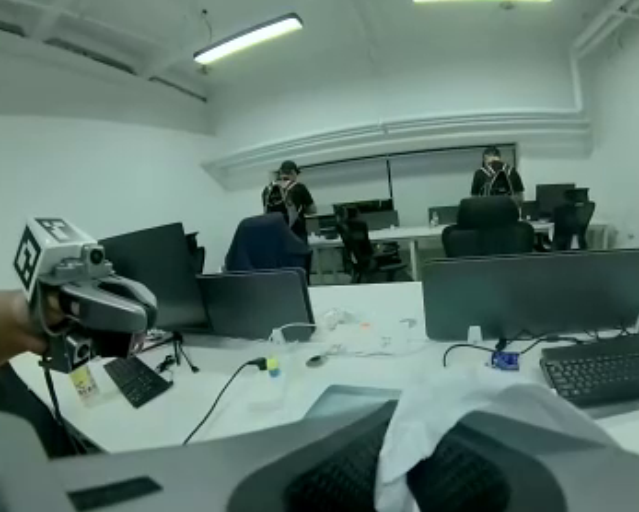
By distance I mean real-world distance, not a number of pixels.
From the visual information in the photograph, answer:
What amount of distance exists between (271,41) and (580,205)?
415.2 cm

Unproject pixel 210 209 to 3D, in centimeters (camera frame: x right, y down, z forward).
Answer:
(-163.8, -68.9, 424.0)

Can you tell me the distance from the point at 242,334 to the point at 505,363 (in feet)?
2.936

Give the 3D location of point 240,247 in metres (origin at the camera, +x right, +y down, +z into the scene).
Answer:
(-0.511, -0.053, 1.844)

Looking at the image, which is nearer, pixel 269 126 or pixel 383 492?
pixel 383 492

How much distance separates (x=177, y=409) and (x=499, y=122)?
3.619 metres

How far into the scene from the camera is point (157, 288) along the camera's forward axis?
38.69 inches

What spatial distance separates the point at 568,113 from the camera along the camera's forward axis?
6.879 feet

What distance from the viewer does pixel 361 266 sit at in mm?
2798

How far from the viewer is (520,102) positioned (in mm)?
2449

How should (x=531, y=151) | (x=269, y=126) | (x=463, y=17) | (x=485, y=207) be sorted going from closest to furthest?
(x=485, y=207) → (x=463, y=17) → (x=531, y=151) → (x=269, y=126)

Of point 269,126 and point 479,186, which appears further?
point 269,126

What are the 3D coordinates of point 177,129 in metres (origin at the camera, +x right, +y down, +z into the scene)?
(-2.070, -1.736, 3.791)

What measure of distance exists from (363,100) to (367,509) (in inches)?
150.38

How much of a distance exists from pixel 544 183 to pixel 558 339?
3327 millimetres

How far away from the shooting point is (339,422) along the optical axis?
8.7 centimetres

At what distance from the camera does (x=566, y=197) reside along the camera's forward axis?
2133mm

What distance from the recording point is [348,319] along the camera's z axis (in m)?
1.031

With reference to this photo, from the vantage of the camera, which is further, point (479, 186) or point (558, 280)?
point (479, 186)

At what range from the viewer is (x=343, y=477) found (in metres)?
0.071

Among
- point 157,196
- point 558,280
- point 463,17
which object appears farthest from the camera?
point 157,196

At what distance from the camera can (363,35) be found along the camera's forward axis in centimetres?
285.7

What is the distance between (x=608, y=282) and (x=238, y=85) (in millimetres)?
4835
